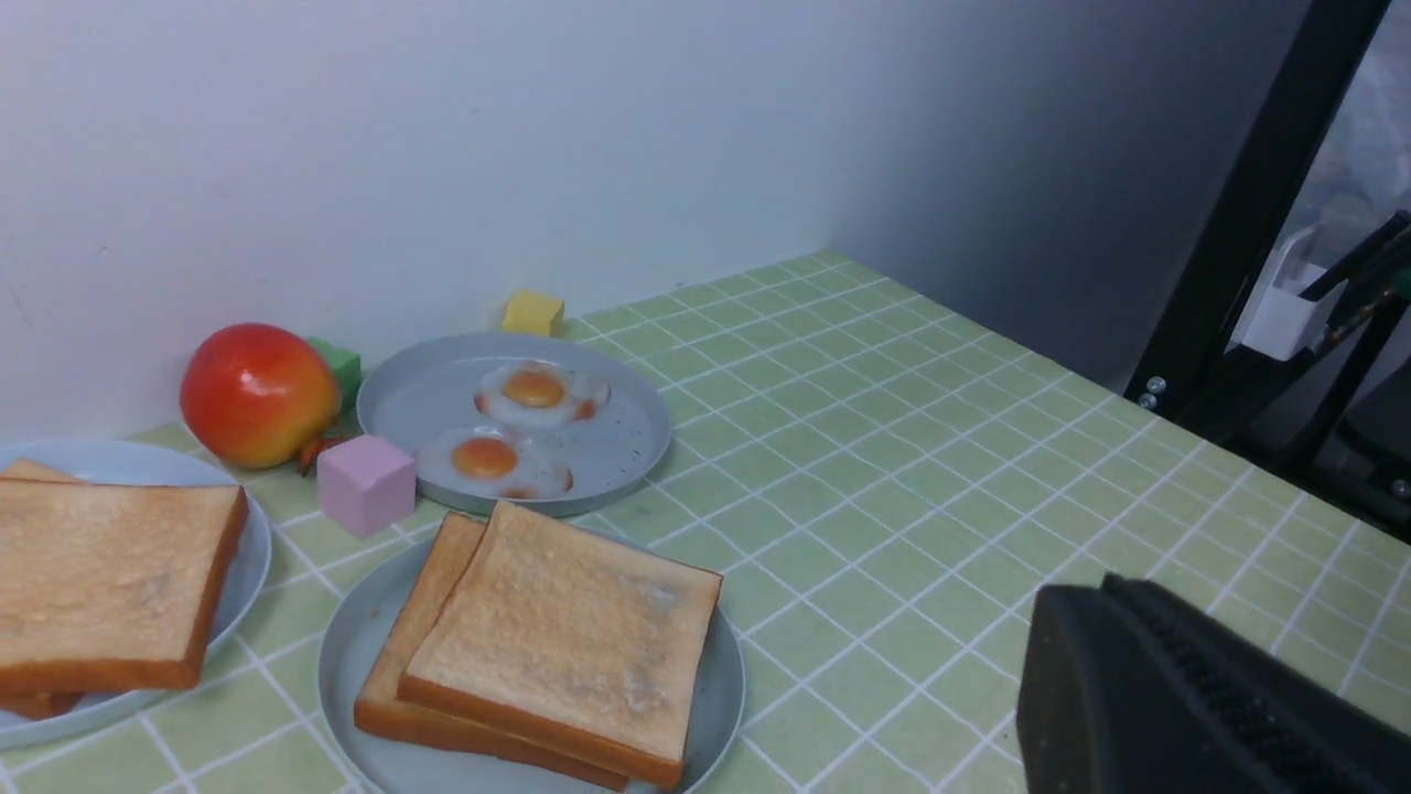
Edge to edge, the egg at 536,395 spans 8.7 cm.
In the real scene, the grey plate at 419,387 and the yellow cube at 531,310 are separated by 10.8 cm, point to point.
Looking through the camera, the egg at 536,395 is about 69.3 cm away.
